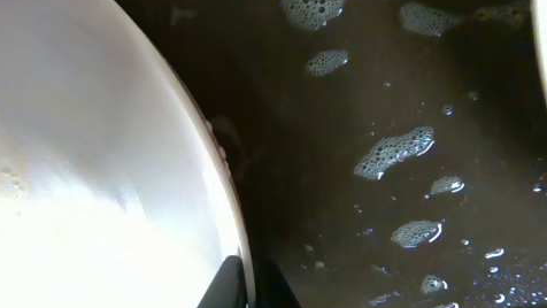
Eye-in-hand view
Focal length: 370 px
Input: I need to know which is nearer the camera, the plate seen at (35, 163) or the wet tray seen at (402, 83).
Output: wet tray
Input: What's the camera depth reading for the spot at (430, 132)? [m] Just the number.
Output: 0.085
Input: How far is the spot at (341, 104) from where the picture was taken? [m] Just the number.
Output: 0.087
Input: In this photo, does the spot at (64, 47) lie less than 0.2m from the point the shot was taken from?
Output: Yes
